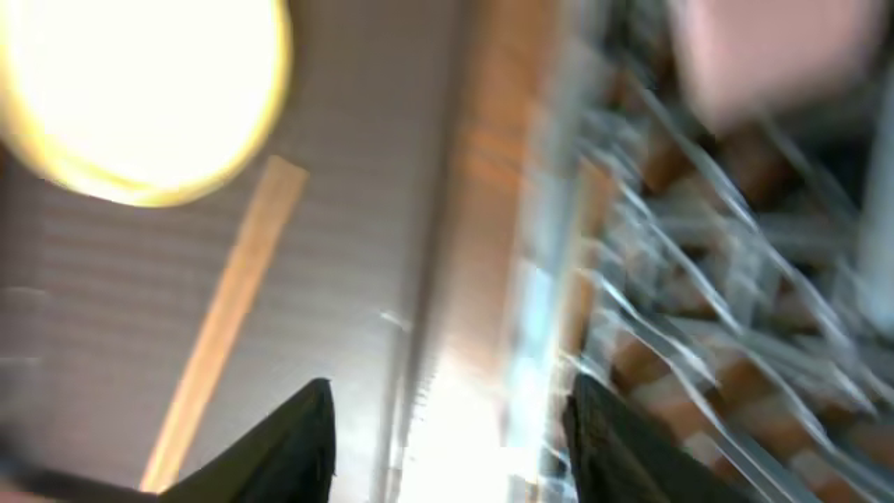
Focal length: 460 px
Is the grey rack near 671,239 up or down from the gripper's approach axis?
Down.

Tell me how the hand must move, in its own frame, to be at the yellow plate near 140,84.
Left by 7.7 inches, up by 1.9 inches, forward by 9.2 inches.

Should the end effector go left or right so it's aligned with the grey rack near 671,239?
Right.

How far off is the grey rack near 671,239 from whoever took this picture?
Approximately 9.4 inches.

